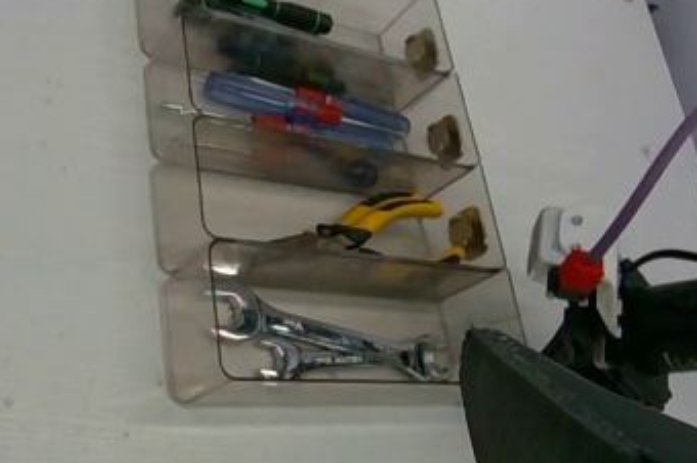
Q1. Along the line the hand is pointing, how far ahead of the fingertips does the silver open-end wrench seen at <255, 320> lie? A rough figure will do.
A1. 20 centimetres

